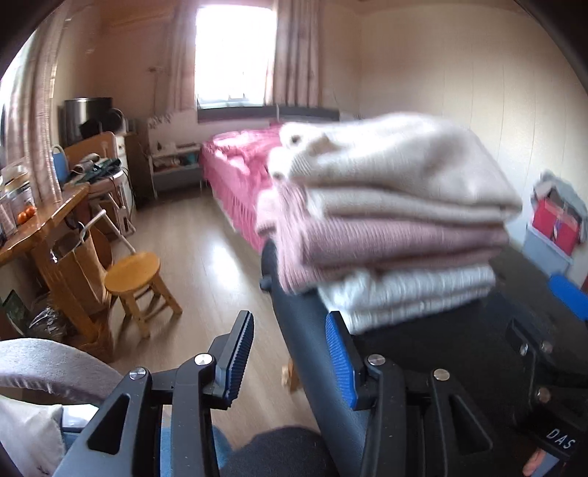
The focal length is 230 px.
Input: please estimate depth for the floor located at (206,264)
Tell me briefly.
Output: About 1.015 m from the camera.
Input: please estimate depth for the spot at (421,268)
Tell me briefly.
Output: About 0.160 m from the camera.
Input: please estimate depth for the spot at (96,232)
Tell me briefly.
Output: About 0.717 m from the camera.
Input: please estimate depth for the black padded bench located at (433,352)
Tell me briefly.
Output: About 0.144 m from the camera.
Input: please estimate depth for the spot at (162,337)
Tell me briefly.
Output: About 0.659 m from the camera.
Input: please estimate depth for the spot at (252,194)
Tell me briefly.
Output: About 0.819 m from the camera.
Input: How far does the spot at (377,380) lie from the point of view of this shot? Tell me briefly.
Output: Somewhere near 0.065 m.
